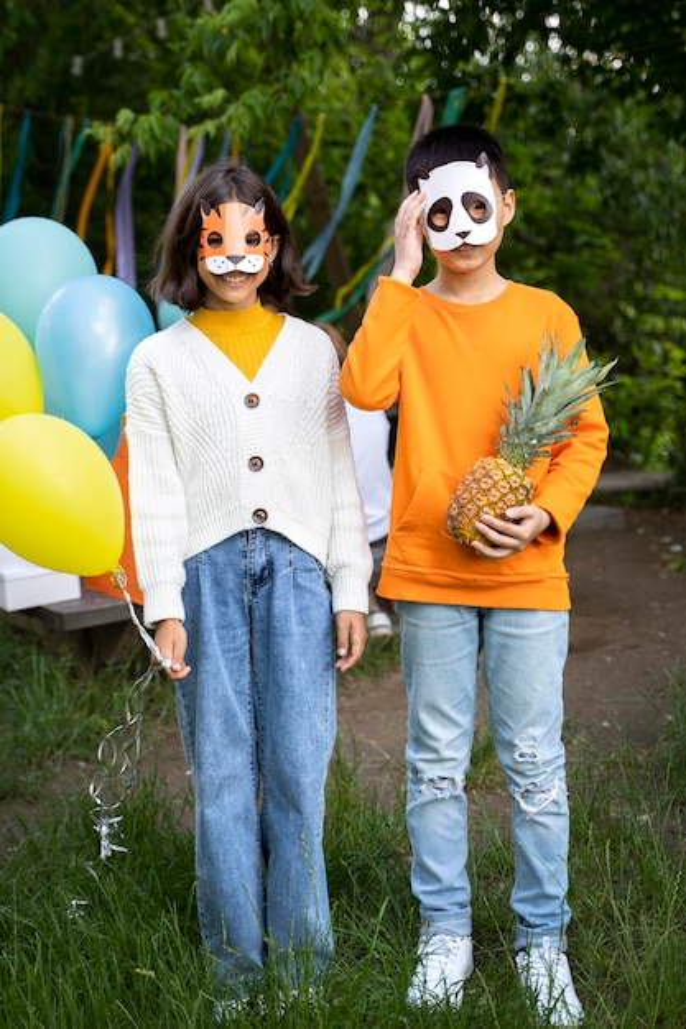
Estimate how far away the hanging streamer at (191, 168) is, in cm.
635.2
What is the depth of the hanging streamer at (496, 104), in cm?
601.6
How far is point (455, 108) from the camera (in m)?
5.836
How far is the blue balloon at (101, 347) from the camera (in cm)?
268.8
